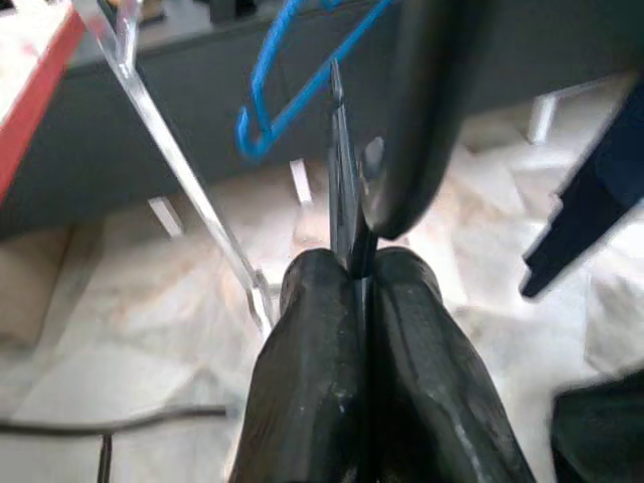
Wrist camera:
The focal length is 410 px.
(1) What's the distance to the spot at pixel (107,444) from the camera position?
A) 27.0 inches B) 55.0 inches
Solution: A
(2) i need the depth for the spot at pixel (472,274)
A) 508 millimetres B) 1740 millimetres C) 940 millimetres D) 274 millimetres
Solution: C
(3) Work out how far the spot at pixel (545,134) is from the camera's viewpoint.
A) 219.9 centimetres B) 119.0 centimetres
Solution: B
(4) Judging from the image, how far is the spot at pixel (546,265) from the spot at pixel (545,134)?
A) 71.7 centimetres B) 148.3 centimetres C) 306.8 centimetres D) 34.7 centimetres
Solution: A
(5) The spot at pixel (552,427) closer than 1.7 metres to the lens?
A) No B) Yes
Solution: B
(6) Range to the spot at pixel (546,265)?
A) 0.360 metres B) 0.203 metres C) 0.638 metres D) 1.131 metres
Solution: C
